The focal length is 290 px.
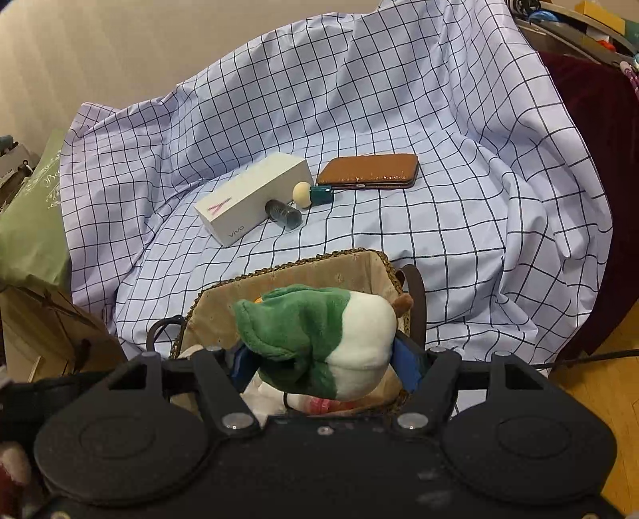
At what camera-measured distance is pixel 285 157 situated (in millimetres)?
488

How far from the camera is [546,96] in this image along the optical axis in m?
0.23

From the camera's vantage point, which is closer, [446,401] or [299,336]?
[446,401]

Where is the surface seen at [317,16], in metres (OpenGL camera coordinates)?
(-0.023, 0.534, -0.485)

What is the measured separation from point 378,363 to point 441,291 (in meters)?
0.22

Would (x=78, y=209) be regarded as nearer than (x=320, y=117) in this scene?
Yes

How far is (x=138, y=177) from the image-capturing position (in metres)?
0.54

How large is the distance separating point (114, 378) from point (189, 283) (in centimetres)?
36.1

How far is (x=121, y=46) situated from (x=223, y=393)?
2.839 ft

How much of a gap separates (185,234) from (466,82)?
571mm

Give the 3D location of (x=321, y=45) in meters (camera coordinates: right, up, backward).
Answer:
(-0.013, 0.450, -0.498)

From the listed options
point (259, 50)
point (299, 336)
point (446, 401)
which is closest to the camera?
point (446, 401)

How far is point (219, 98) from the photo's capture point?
0.55m

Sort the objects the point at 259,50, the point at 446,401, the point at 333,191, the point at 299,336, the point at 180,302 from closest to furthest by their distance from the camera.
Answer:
the point at 446,401 → the point at 299,336 → the point at 180,302 → the point at 333,191 → the point at 259,50

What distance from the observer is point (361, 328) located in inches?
4.58

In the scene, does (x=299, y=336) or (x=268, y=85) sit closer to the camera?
(x=299, y=336)

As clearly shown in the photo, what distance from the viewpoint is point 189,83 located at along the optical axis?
543mm

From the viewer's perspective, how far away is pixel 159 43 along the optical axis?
48.6 cm

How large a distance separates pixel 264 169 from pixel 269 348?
0.42m

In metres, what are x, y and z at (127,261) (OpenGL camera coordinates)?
(-0.393, 0.000, -0.486)

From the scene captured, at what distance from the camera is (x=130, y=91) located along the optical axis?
21.72 inches

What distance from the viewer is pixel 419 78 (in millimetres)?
488

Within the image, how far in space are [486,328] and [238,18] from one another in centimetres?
75.1
